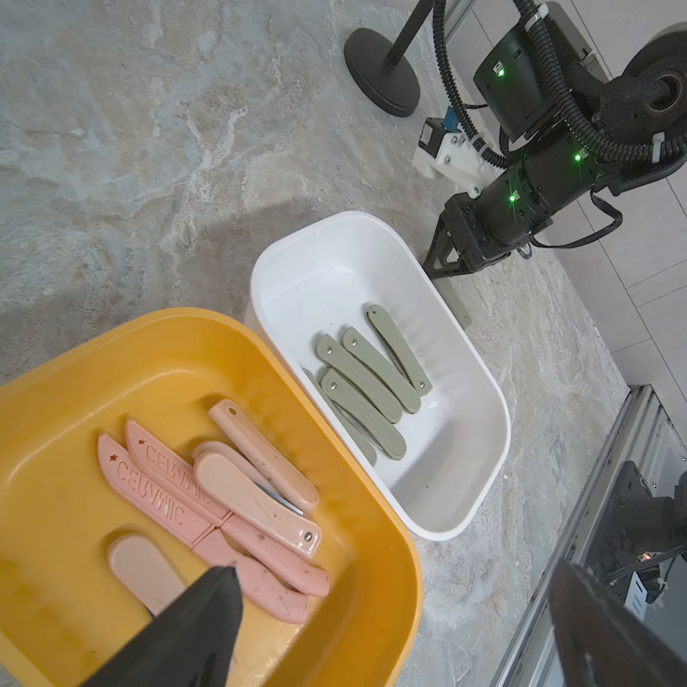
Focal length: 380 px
The yellow box @ (14, 516): left or right of the hand?
Left
In which lateral direction, left or right, does the white storage tub @ (342, 265) sit relative to the gripper?
Left
the depth at the yellow box @ (14, 516) in centimeters?
19.7 cm
Project the fingertip-to-white storage tub @ (342, 265) vector onto the approach axis: how long is it in centimeters?
30.5 cm
